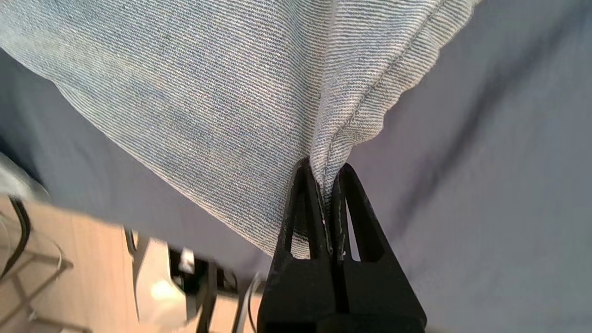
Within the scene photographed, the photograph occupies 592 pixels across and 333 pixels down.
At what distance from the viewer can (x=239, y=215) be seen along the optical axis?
0.544 ft

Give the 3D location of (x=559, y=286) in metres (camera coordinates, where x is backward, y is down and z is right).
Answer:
(-0.203, 0.085, 0.184)

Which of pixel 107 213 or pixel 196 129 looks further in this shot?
pixel 107 213

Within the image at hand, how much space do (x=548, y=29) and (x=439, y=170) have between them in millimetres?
85

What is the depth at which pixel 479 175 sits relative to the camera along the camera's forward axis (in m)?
0.18

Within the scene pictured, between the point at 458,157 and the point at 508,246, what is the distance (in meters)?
0.08

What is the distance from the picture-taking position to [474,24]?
140 millimetres

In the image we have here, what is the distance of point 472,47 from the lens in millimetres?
145

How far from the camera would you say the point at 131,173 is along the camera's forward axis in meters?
0.21

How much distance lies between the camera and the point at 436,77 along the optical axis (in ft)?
0.50

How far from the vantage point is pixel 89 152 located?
204 millimetres

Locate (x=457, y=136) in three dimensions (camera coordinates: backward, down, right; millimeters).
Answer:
(-167, -17, 91)

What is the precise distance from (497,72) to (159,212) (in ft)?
0.77

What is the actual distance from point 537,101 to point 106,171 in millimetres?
274

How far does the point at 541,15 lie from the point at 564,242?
0.475 ft

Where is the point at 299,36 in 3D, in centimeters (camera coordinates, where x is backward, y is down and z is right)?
(-12.9, -5.7, 0.1)

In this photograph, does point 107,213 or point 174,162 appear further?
point 107,213

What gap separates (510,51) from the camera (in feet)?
0.47

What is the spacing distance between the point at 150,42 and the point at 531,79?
7.52 inches

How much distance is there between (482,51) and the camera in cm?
14.5

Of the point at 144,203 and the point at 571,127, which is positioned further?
the point at 144,203
